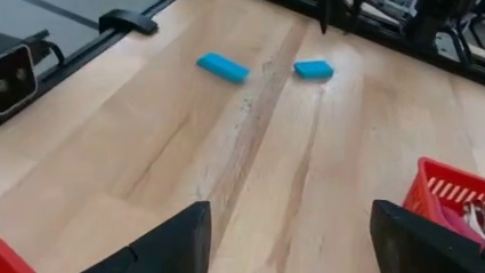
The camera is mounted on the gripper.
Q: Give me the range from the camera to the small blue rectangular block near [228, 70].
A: approx. 39.5 centimeters
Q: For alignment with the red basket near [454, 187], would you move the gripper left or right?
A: right
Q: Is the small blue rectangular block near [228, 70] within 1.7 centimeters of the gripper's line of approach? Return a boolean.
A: false
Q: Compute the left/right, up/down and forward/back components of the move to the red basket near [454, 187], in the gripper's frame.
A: right by 14.9 centimeters; down by 7.5 centimeters; forward by 16.9 centimeters
